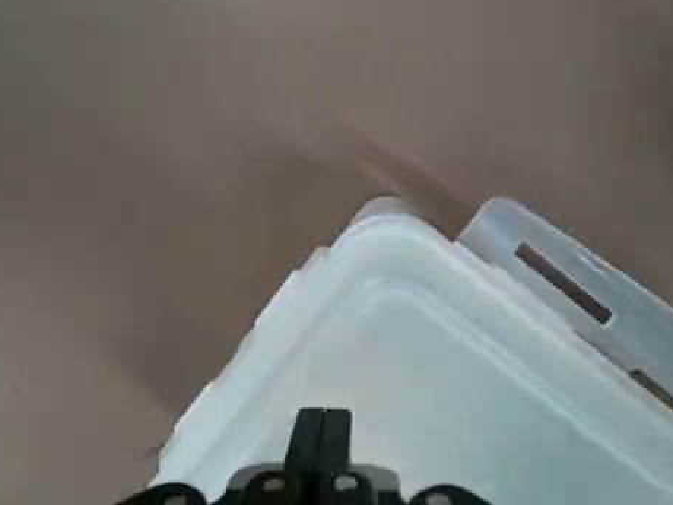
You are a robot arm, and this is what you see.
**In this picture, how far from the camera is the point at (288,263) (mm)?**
292 millimeters

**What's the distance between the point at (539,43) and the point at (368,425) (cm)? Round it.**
19 centimeters

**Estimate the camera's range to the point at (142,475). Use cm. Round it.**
33 centimeters

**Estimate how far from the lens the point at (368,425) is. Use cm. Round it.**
16 centimeters

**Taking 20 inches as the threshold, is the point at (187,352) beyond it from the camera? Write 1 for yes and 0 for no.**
0

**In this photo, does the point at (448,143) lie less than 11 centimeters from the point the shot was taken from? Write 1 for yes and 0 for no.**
0

